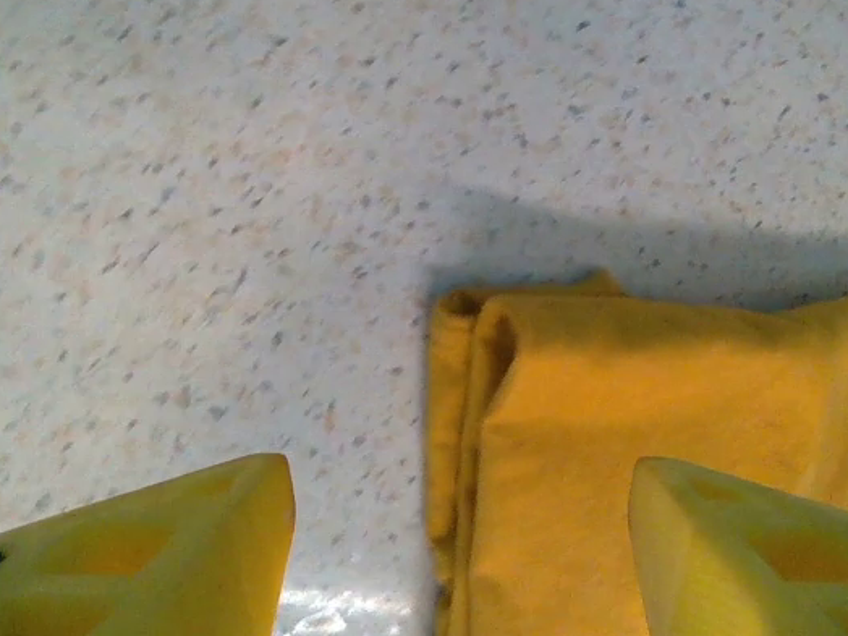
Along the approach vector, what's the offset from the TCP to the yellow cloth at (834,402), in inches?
About 3.7 in

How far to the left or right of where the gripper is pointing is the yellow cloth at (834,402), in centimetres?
12.1 cm to the right

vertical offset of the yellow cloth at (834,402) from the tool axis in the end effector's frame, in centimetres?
6.0 cm down

